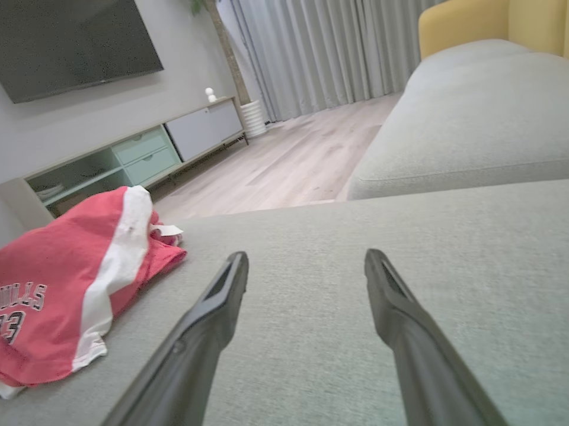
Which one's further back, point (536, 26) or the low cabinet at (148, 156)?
the low cabinet at (148, 156)
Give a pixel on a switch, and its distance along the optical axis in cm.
switch not found
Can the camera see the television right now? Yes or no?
yes
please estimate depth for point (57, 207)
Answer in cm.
about 187 cm
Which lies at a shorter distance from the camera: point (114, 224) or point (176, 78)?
point (114, 224)
